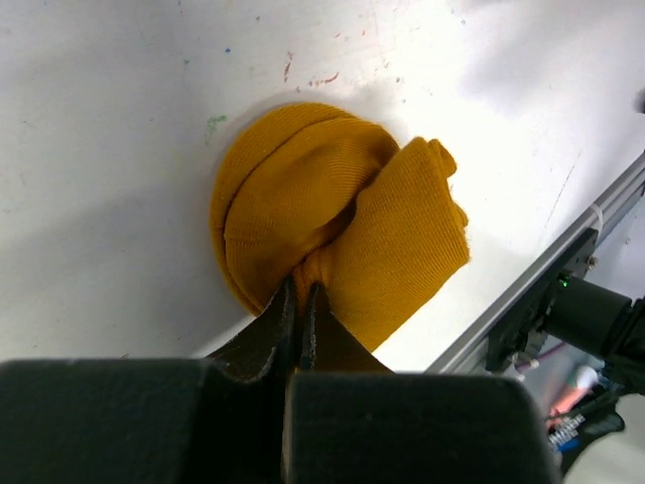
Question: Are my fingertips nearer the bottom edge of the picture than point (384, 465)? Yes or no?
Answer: no

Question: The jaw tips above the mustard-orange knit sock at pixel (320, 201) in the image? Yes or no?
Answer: no

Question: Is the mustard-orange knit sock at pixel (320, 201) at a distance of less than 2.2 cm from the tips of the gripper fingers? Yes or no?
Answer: no

